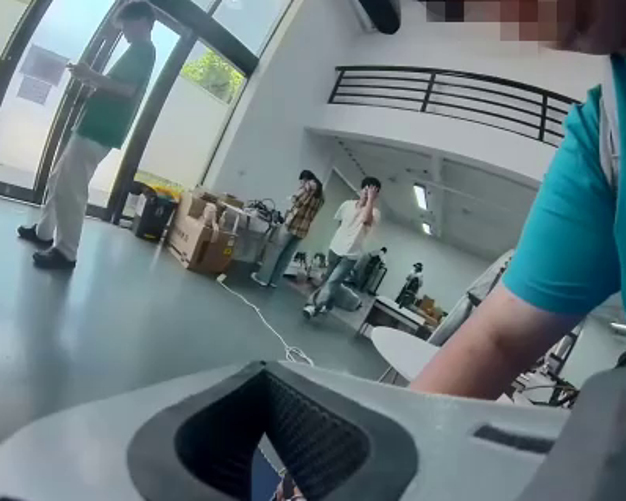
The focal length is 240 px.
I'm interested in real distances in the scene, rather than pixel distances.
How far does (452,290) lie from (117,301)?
23.212 feet

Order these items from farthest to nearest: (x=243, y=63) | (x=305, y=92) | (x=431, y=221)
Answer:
(x=431, y=221) → (x=305, y=92) → (x=243, y=63)

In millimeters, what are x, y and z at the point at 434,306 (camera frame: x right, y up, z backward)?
(3332, -1495, -6294)

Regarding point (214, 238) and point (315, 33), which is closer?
point (214, 238)

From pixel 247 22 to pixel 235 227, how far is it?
2723mm

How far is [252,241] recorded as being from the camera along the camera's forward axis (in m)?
3.355

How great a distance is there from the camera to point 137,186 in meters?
1.983

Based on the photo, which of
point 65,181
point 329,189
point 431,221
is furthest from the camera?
point 431,221

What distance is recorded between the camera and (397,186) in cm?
506.9

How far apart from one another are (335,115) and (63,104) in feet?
10.951

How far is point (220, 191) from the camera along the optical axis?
9.101 ft

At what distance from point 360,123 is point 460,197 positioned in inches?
90.97

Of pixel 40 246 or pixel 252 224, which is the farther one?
pixel 252 224

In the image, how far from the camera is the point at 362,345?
8.374ft

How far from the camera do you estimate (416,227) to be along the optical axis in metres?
6.792

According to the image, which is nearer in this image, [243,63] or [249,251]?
[243,63]

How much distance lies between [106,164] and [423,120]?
11.967 ft

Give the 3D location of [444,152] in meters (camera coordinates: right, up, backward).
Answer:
(1.539, 1.096, -2.548)

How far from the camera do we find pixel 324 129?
10.959 ft

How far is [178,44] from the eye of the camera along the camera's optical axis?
1794 mm

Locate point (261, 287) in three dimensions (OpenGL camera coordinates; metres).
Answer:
(-0.602, -0.448, -2.782)

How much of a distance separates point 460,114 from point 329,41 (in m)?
2.238

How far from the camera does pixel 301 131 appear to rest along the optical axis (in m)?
3.409
